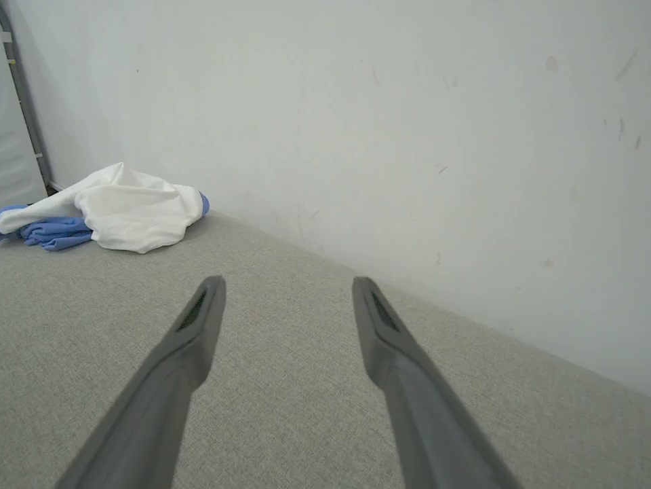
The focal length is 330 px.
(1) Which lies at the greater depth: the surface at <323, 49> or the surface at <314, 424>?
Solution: The surface at <323, 49>
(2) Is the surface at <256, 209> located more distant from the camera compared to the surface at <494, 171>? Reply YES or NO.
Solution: YES
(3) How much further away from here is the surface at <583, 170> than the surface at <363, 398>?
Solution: Roughly 4.8 inches
